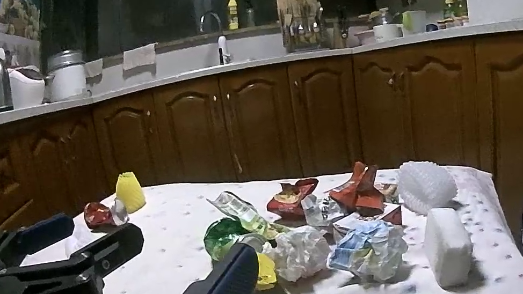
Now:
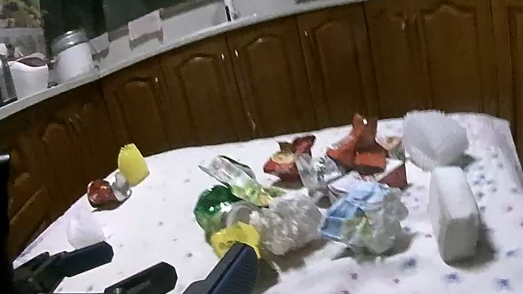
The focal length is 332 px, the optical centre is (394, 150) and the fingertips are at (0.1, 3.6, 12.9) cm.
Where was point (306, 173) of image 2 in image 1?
[311, 212]
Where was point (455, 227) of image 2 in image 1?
[451, 257]
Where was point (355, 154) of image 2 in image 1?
[357, 197]
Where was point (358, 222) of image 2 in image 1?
[366, 253]
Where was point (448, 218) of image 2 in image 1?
[446, 248]
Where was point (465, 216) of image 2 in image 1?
[460, 247]
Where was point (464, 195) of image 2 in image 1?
[458, 230]
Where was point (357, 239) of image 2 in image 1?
[365, 268]
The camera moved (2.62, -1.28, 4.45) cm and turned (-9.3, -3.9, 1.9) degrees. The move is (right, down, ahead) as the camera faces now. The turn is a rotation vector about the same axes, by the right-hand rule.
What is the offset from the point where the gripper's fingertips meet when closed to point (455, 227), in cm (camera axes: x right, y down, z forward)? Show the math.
Match in image 1: (451, 257)
Lens distortion: too large to triangulate
Depth ≈ 24.5 cm
Right of the camera ≈ 4.7 cm
Down from the camera ≈ 5.9 cm
From the fingertips = (right, down, depth) - fingertips = (4.7, 5.9, 24.5) - (0.1, 3.6, 12.9) = (4.6, 2.3, 11.6) cm
Would the fingertips close on that exact spot? no
